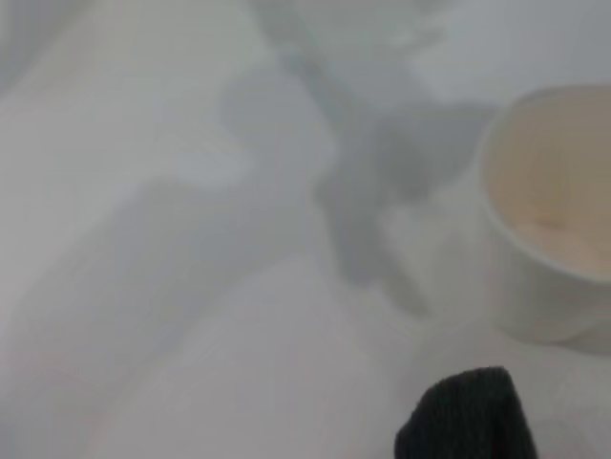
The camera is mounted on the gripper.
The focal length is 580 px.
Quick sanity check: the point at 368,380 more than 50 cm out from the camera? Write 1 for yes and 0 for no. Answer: 0
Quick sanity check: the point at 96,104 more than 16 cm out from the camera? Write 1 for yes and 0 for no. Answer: 1
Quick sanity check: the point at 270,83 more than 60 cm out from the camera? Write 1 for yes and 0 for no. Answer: 0
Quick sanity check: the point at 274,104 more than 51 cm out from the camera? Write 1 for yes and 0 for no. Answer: 0
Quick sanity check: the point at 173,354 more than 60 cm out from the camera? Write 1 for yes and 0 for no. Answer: 0
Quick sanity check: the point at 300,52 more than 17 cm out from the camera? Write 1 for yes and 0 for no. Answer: 1
